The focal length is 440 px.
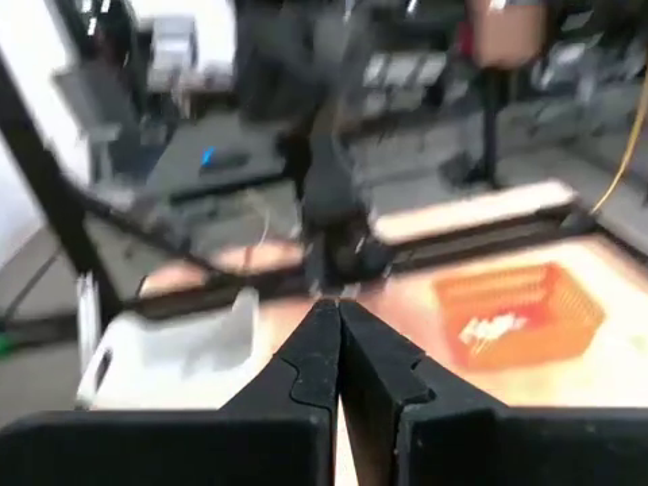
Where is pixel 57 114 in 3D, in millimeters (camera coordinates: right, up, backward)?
(-1826, 882, -2870)

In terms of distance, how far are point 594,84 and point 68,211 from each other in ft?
11.424

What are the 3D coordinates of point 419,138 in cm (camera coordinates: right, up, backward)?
(76.0, 84.3, -356.8)

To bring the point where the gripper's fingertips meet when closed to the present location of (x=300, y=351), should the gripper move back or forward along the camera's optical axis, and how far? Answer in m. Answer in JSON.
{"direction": "back", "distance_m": 0.035}

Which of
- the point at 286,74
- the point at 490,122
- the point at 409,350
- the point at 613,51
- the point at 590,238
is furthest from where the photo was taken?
the point at 613,51

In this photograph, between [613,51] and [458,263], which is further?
[613,51]

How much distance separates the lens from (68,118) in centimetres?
278.6

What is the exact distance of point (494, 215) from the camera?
0.744 meters

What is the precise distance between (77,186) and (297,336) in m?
0.572

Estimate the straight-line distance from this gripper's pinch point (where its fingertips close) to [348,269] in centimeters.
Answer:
52.9

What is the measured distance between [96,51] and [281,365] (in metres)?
3.861

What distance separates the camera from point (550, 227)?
67.2 centimetres

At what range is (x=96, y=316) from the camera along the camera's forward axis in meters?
0.593

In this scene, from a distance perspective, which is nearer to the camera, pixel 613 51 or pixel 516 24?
pixel 516 24

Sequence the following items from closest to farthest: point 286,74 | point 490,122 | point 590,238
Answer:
point 286,74 → point 590,238 → point 490,122

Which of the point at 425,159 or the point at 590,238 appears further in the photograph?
the point at 425,159

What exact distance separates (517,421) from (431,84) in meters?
0.270

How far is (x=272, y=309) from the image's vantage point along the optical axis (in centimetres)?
64.1

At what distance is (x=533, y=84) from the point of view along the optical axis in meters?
3.349

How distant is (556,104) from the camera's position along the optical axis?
336.7 centimetres

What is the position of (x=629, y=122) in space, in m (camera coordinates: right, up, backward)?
(2.061, 0.817, -3.045)

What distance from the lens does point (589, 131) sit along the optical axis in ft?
10.087

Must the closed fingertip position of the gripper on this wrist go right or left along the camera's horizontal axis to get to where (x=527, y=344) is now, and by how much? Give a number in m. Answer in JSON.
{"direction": "right", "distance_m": 0.205}

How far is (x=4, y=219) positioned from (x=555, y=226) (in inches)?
134.81

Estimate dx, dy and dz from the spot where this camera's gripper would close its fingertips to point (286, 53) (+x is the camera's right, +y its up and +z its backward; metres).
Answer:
(-0.023, 0.113, -0.108)

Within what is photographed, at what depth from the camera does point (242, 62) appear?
232mm

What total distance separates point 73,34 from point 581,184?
354.0cm
